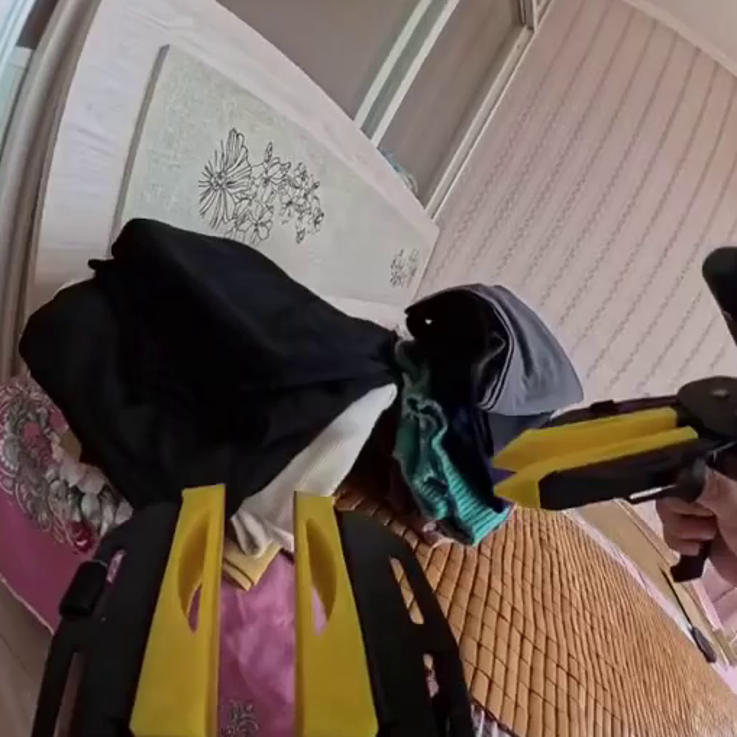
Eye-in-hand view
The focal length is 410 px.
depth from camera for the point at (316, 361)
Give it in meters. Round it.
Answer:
0.30 meters.
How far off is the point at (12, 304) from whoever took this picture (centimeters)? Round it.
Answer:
About 45 centimeters.
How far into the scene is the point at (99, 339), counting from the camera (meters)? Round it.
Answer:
The camera is 0.25 meters from the point at (99, 339).
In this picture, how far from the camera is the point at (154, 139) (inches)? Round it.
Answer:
Depth: 19 inches.
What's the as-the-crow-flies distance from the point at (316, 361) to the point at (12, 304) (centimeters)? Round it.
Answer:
Somewhere around 50 centimeters.
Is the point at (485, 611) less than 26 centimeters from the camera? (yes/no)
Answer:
no
